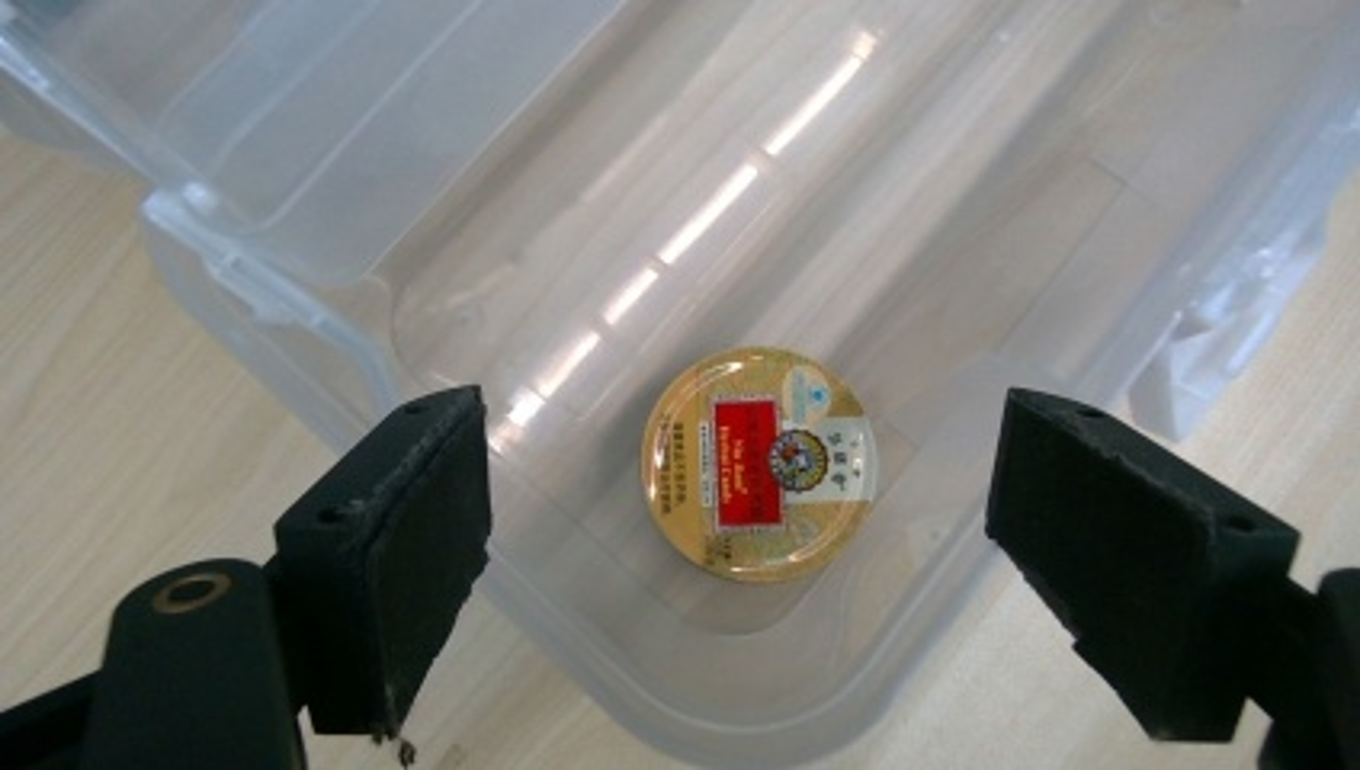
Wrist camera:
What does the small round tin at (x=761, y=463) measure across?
0.068 metres.
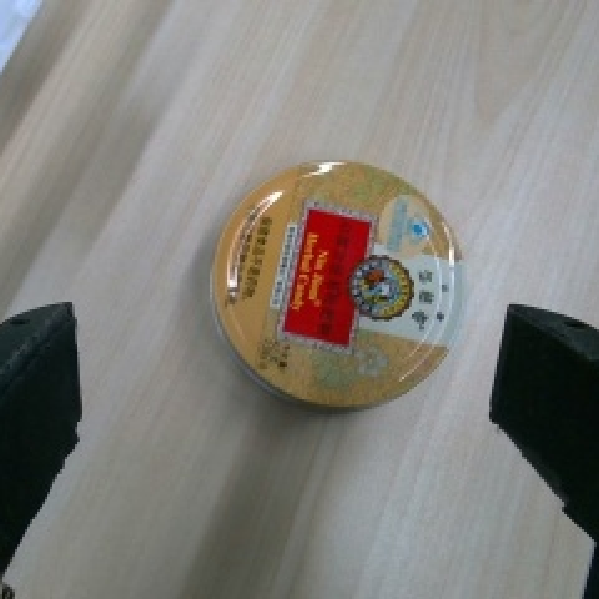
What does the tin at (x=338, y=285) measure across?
0.069 metres.
